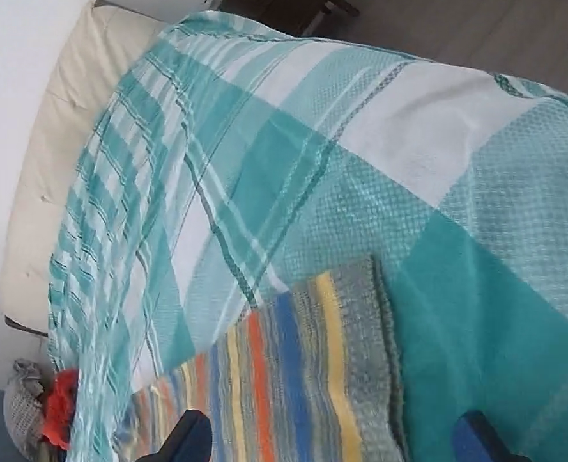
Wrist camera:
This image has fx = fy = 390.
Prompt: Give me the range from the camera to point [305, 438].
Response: 0.150 m

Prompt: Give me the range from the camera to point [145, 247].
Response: 0.526 m

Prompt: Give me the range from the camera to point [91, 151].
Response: 1.382 m

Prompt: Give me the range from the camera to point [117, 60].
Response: 1.339 m

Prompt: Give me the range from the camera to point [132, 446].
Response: 0.369 m

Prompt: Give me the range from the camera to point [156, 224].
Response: 0.509 m

